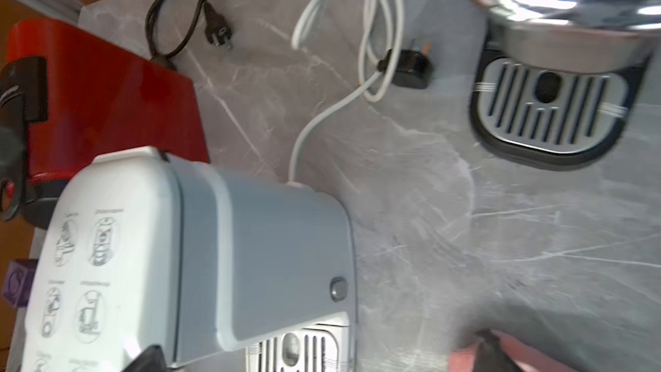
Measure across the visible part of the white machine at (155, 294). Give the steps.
Physical size ≈ 25.2 cm
Edges: (26, 314), (353, 265)
Apparent size = √((353 − 26)² + (314 − 265)²) = 331 px
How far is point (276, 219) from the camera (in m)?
0.249
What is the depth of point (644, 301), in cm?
26.2
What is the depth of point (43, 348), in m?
0.180
